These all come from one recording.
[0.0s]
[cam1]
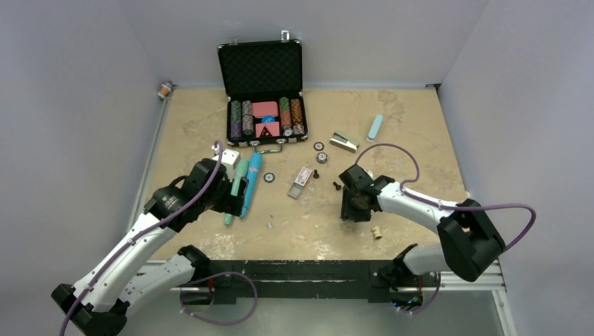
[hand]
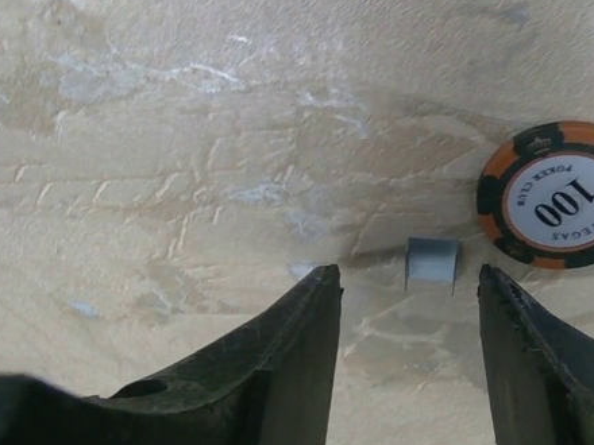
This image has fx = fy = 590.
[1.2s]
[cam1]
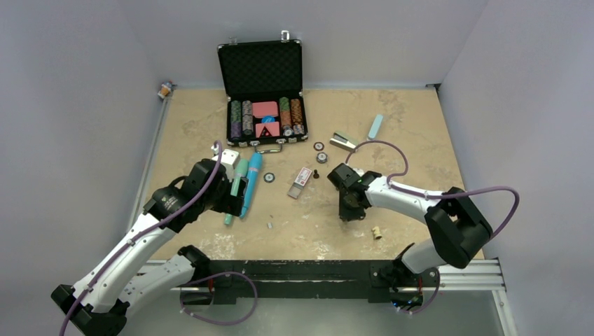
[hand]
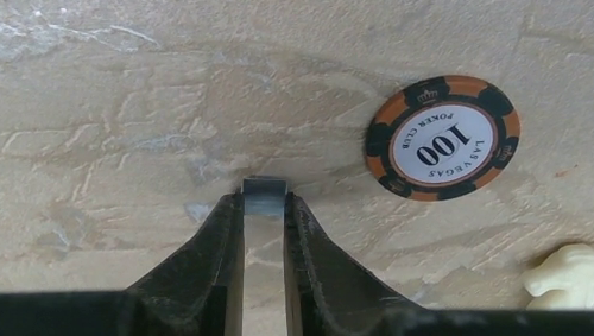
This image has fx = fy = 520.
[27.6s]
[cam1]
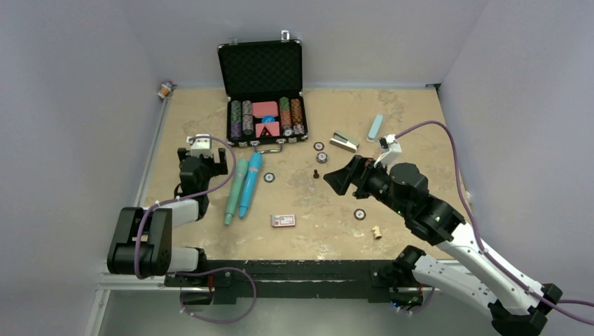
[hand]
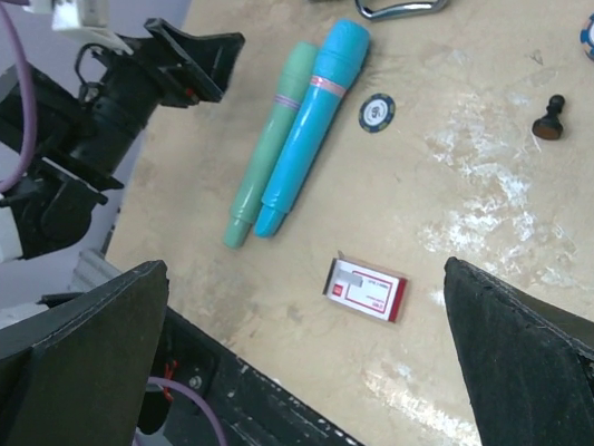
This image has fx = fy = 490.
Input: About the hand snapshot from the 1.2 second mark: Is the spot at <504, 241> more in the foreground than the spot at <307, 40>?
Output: no
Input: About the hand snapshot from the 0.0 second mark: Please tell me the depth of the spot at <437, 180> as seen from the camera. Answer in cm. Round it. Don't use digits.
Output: thirteen centimetres
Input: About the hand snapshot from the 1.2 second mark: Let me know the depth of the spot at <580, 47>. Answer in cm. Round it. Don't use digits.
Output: twelve centimetres
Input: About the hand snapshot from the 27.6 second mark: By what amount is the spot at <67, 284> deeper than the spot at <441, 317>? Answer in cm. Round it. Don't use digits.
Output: forty-one centimetres
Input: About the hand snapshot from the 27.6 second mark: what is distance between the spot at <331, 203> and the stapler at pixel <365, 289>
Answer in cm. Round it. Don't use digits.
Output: ten centimetres
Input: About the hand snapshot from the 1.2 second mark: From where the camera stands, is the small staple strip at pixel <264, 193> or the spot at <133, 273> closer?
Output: the small staple strip at pixel <264, 193>
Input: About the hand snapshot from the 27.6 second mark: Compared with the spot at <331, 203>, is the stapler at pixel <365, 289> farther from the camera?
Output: no
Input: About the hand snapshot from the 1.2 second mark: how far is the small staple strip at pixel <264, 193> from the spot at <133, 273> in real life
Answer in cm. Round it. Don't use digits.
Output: six centimetres
